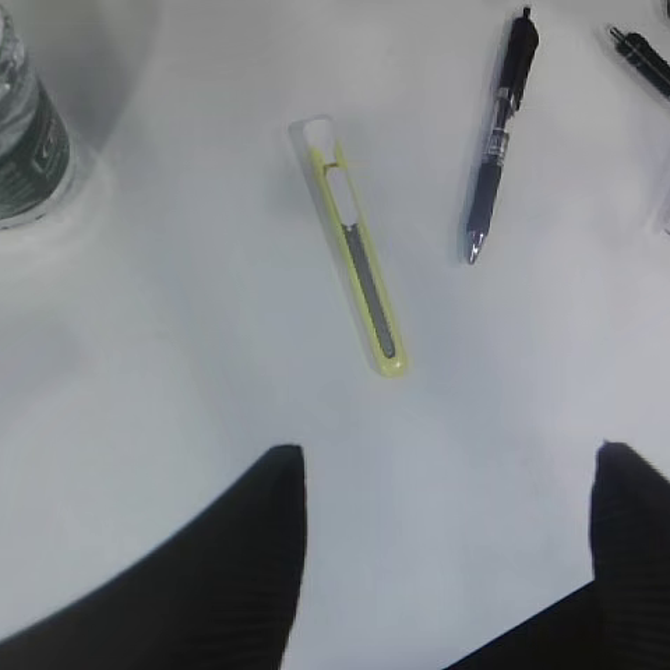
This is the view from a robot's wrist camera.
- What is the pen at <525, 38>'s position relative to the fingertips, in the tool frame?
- 0.043 m to the right, then 0.077 m up, then 0.300 m forward
